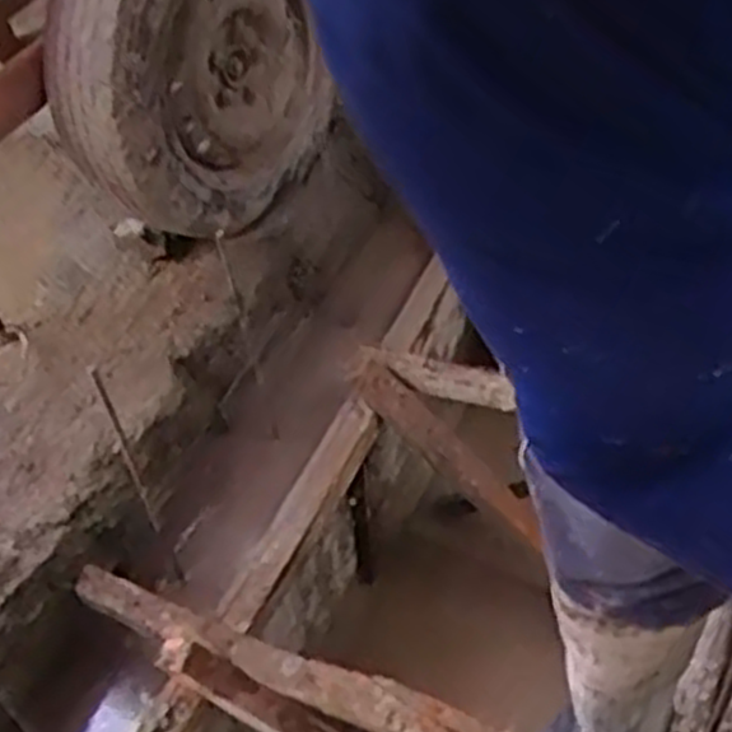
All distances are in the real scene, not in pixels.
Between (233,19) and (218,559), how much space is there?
0.859m

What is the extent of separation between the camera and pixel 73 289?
1.695 metres

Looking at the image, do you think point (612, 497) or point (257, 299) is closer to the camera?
point (612, 497)

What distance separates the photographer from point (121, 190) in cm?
151.2

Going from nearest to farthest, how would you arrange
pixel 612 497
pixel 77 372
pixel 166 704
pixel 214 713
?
pixel 612 497
pixel 166 704
pixel 214 713
pixel 77 372

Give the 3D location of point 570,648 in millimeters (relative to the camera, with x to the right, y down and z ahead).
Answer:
(189, 261, 938)

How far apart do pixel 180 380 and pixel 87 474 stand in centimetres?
21.2

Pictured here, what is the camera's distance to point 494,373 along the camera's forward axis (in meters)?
1.540

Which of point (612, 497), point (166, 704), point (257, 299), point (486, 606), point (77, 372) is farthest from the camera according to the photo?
point (486, 606)

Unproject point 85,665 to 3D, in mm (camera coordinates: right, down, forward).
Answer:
(-383, 409, 1402)

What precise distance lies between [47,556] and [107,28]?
0.743m

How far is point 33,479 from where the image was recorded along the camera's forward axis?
143.1 cm

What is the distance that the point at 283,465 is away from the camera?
5.529ft

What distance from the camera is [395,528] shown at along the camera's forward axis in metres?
1.856

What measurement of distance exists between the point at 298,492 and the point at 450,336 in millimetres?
584

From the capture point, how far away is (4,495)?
141.1 centimetres

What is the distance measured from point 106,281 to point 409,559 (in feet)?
2.418

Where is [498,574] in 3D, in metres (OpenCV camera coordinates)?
(0.254, 0.401, 1.951)

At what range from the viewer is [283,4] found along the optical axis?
1.717 metres

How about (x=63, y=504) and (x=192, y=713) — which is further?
(x=63, y=504)

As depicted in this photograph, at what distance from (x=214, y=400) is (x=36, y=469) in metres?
0.316

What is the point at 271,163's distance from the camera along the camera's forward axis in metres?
1.785

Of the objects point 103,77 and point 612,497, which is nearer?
point 612,497
